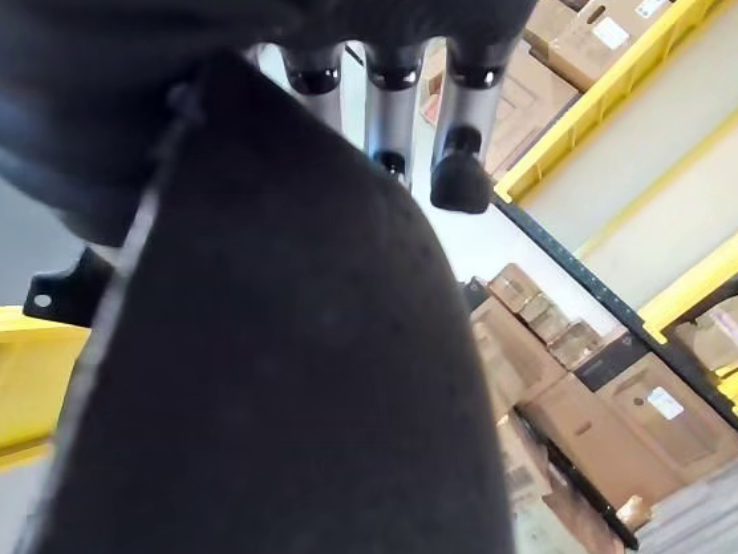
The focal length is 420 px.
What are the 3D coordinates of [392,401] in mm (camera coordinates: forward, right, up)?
(54, 3, -16)

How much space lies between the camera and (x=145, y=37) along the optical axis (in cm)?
4.8

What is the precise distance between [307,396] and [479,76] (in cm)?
9.7

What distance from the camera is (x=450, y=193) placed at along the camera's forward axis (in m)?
0.126

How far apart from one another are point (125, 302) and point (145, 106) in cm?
2.8

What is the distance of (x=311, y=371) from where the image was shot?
49mm

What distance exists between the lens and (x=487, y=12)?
0.077 metres

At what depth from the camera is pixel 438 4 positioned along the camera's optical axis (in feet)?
0.237

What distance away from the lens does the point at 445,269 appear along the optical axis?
2.77 inches

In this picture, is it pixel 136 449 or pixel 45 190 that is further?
pixel 45 190

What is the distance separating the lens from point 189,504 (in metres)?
0.039

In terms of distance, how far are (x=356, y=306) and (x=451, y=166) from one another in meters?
0.083

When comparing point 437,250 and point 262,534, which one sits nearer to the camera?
point 262,534

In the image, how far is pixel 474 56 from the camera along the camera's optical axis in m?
0.097

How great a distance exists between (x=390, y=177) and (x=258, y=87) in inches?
0.93

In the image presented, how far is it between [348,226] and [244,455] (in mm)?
32

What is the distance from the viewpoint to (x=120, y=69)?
0.163 ft

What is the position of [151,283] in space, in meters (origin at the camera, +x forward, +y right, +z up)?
(0.045, -0.024, -0.001)

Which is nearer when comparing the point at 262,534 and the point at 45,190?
the point at 262,534

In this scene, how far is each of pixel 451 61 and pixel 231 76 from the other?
0.222 ft

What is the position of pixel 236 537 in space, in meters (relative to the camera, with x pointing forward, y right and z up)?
(0.040, -0.013, -0.026)
